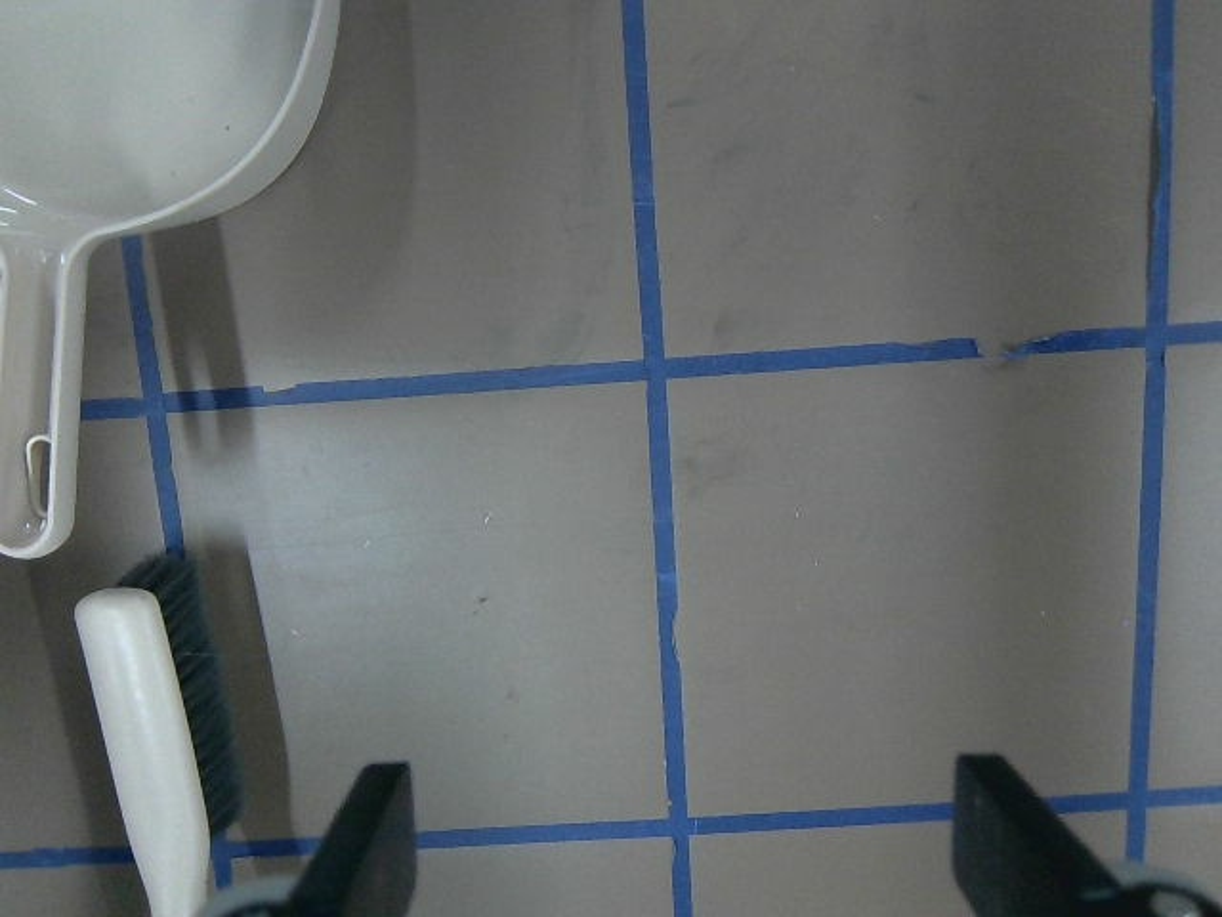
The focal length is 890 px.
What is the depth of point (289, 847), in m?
0.474
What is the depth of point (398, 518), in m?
0.443
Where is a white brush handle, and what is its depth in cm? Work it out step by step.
Position in the image: (125, 640)
Opposite edges: (109, 761), (189, 742)
Apparent span = √((189 − 109)² + (761 − 742)²) = 82 px
Actual span ≈ 3.7 cm
Distance from the camera = focal length × actual span / apparent span = 890 × 3.7 / 82 = 40.2 cm
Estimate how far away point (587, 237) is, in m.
0.418
